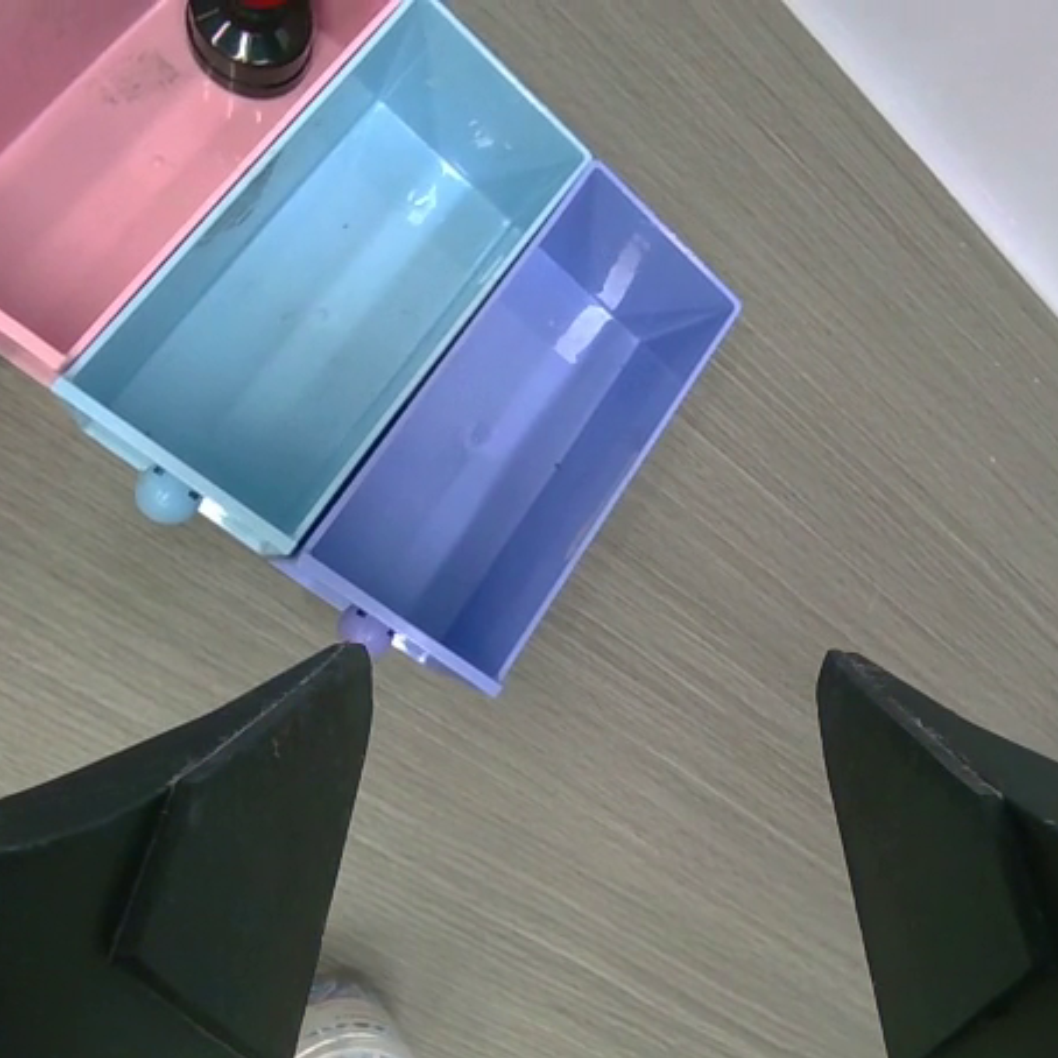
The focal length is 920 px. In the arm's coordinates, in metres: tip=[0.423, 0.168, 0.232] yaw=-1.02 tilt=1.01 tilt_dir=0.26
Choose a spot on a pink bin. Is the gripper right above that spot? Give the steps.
Pink bin: at (47, 145)
Spot straight below the gripper: (403, 646)
Offset right in the image ≈ -0.108 m
Offset up in the image ≈ 0.163 m
Image right, in the arm's axes = (cos(yaw), sin(yaw)) = (cos(-1.02), sin(-1.02)) = (0.523, -0.852)
Image up, in the arm's axes = (-sin(yaw), cos(yaw)) = (0.852, 0.523)
Move = offset right × image right + offset up × image up = -0.108 × (0.523, -0.852) + 0.163 × (0.852, 0.523) = (0.082, 0.177) m
Goal = tip + move = (0.423, 0.168) + (0.082, 0.177) = (0.505, 0.345) m
Distance to move = √(0.082² + 0.177²) = 0.195 m
Lined up (within 0.02 m)? 0.195 ≥ 0.02, so no
